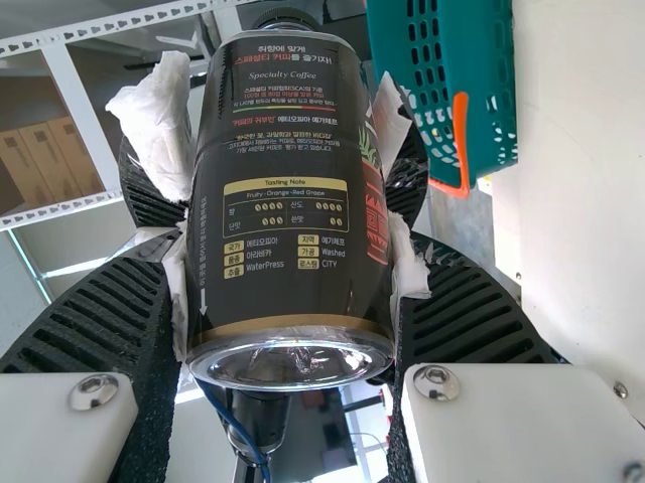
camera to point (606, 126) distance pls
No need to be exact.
30 cm
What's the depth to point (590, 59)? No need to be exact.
30 cm
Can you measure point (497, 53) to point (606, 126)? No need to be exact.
13 cm
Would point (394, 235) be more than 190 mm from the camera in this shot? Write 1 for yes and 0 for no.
0
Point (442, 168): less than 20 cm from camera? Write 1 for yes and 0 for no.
0
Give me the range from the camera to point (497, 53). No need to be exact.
38 cm
